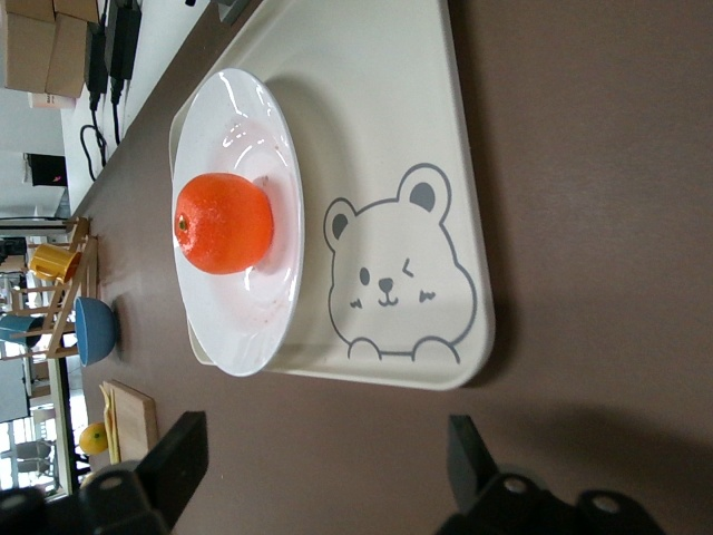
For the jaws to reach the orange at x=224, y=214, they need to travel 8.0 centimetres to the left, 8.1 centimetres up and 14.2 centimetres forward.
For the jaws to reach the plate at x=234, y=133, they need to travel 8.9 centimetres to the left, 14.8 centimetres up and 20.4 centimetres forward.
